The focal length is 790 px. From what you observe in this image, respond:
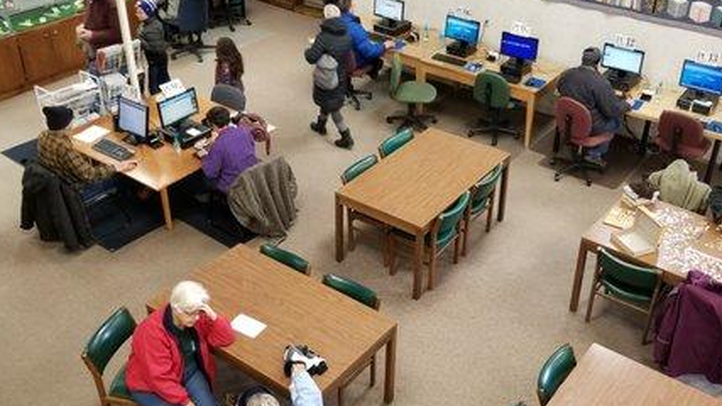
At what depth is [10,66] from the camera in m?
9.21

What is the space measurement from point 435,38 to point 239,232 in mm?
3695

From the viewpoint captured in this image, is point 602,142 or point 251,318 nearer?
point 251,318

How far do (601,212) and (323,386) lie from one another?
3.94 meters

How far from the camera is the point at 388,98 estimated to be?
9.45 m

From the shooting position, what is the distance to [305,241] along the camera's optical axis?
22.5ft

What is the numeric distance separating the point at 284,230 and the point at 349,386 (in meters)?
1.92

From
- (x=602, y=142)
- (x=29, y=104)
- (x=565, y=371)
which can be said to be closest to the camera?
(x=565, y=371)

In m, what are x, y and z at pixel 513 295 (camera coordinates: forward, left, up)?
(6.21, -1.21, -0.73)

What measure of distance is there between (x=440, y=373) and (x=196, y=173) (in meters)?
3.06

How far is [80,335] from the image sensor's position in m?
5.87

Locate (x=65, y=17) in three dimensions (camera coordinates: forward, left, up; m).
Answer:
(9.61, 3.49, 2.19)

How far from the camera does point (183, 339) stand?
452cm

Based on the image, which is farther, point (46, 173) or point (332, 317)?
point (46, 173)

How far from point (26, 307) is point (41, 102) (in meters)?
2.46

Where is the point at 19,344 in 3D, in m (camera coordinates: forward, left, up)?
(5.81, 2.44, -1.01)

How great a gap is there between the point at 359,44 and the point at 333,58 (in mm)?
875

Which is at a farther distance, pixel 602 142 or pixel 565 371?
pixel 602 142

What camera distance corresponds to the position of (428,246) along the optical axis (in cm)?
616

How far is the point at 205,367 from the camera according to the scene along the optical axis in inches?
185

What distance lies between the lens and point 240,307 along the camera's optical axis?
16.0ft

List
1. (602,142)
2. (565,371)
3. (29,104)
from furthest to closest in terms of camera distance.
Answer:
1. (29,104)
2. (602,142)
3. (565,371)

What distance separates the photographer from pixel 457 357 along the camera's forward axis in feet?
18.4
